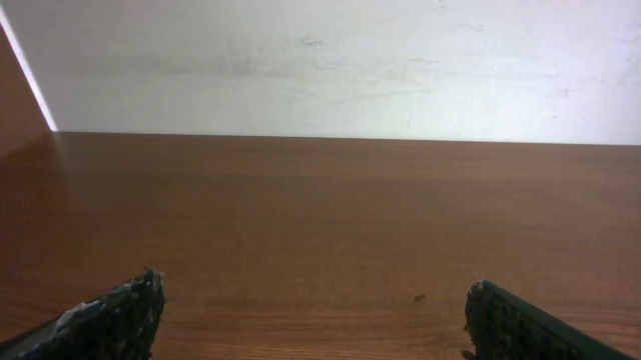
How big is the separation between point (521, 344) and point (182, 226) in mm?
385

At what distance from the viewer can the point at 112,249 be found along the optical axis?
0.36m

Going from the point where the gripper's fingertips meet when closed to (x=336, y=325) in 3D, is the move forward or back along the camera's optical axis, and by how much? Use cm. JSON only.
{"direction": "forward", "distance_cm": 18.4}

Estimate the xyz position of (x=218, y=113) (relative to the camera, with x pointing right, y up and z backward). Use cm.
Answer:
(-19.4, 12.8, -61.6)

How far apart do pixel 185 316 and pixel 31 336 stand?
25.0cm

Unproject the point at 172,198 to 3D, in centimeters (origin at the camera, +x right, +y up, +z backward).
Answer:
(-20.4, -2.4, -44.6)

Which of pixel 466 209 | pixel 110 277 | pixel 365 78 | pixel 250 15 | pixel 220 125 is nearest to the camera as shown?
pixel 110 277

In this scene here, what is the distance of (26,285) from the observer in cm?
31.2

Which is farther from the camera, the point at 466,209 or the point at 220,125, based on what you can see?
the point at 220,125

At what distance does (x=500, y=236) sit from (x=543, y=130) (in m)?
0.35

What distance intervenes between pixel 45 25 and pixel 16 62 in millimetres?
91

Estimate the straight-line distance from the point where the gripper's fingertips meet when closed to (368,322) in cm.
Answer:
21.2

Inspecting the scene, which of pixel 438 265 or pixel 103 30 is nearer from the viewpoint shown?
pixel 438 265

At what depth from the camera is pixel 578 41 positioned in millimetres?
530

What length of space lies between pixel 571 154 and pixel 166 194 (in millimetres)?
685

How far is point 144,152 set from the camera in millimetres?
569

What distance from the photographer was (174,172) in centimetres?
51.0

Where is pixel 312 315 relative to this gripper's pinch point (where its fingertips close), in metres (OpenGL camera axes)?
(-0.006, -0.086, -0.192)

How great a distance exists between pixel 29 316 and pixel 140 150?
348mm

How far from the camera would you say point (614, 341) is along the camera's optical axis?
26.9 centimetres

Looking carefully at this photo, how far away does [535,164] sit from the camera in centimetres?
54.7

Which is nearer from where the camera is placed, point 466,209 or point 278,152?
point 466,209

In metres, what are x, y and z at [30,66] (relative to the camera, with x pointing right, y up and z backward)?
(-0.526, 0.208, -0.583)

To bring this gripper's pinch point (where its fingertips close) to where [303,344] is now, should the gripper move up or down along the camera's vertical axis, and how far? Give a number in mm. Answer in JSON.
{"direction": "down", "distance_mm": 100}

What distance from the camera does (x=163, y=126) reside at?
63.3 cm

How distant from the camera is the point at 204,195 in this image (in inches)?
17.87

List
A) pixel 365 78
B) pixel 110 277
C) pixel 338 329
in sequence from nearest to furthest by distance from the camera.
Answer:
pixel 338 329, pixel 110 277, pixel 365 78
